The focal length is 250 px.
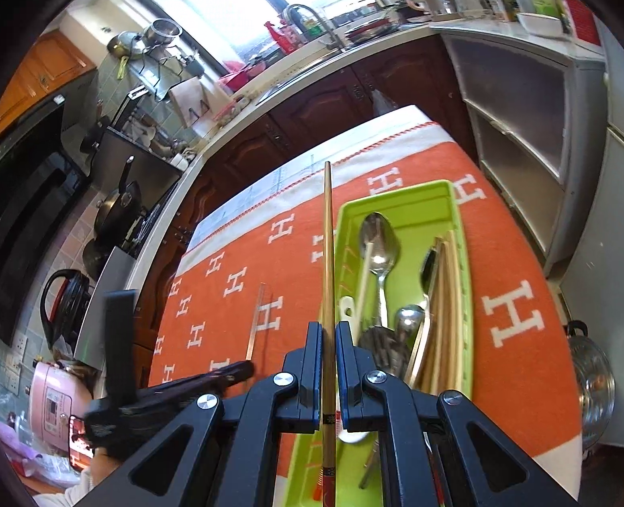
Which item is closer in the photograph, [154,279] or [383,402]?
[383,402]

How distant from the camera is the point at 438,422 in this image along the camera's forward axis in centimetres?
5.7

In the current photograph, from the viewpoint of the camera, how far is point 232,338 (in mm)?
315

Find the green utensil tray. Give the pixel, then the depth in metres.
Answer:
[422,227], 0.237 metres

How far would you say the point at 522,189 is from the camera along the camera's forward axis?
0.587 m

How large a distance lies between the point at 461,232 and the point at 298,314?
190 mm

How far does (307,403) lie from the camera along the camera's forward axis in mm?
68

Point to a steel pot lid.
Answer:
[593,380]

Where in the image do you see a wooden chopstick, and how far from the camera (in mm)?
[328,244], 154 mm

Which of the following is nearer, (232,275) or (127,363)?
(127,363)

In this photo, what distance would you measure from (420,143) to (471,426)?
37.0cm

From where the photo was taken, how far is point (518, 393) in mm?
107

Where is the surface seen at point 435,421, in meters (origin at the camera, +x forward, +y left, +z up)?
(0.058, -0.039, -0.053)

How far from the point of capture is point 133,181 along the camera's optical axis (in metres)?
0.766

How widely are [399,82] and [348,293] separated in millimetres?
904

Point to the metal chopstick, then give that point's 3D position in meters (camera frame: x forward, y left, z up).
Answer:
[256,316], at (0.311, 0.074, -0.082)

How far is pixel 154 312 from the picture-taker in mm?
585

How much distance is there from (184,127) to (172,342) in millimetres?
1026

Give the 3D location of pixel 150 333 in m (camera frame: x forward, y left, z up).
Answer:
(0.547, 0.449, -0.210)

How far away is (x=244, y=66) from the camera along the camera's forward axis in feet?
3.834

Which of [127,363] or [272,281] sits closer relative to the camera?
[127,363]

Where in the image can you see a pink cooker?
(54,400)
